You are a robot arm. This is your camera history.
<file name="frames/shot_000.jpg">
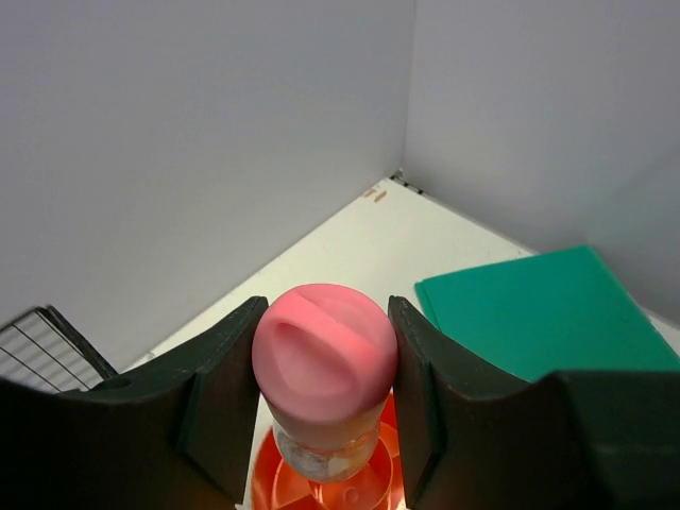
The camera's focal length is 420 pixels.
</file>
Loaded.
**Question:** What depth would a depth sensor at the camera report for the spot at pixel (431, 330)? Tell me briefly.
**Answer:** About 10.8cm from the camera.

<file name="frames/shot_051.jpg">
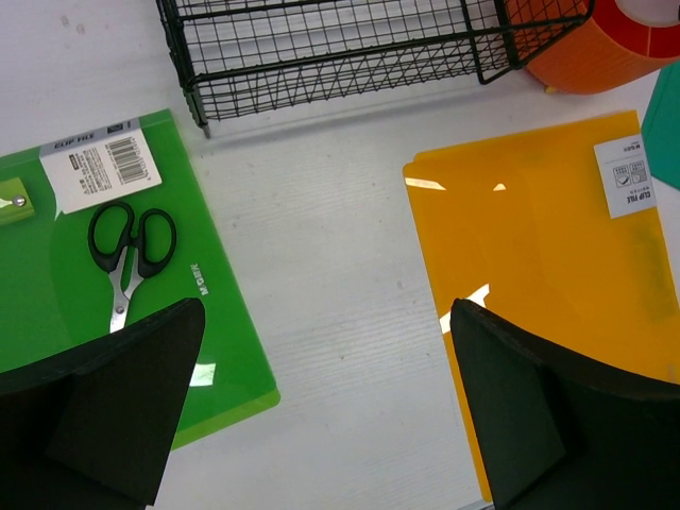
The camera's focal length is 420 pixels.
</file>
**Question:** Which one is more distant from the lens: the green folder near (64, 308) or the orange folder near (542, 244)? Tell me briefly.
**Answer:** The orange folder lies farther out.

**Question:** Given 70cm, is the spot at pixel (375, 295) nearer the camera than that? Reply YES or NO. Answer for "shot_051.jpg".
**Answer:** YES

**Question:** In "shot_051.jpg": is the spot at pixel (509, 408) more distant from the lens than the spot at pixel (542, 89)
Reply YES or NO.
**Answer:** NO

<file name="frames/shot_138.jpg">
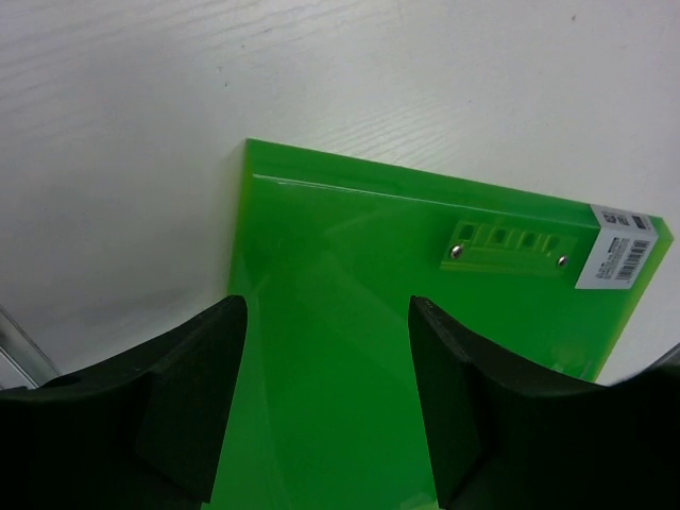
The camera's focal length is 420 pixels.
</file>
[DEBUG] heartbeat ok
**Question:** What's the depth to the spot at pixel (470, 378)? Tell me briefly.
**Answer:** That's 7.9cm.

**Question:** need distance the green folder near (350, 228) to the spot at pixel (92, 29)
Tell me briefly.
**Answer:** About 11.3cm, straight-line.

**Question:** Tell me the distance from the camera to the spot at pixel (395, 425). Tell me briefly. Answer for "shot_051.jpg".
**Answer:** Somewhere near 35.3cm.

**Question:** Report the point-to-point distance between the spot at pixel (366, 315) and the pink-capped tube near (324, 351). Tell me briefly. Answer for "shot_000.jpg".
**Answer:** Best guess: 1.8cm.

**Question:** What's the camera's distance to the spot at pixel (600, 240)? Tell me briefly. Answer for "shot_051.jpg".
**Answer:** Maybe 38.7cm.

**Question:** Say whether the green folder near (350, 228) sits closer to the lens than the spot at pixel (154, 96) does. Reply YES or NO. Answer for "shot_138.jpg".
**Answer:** NO

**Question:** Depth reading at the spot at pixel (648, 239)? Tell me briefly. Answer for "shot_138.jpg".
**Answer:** Looks like 28.5cm.

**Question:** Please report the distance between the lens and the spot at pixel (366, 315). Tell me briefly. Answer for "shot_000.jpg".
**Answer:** Approximately 12.2cm.

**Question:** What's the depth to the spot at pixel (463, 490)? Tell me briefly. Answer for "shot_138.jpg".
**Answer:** About 8.6cm from the camera.

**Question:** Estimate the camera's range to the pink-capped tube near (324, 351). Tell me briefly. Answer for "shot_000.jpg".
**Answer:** Close to 11.1cm.

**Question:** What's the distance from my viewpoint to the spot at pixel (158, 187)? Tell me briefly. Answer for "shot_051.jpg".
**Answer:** It's 31.0cm away.

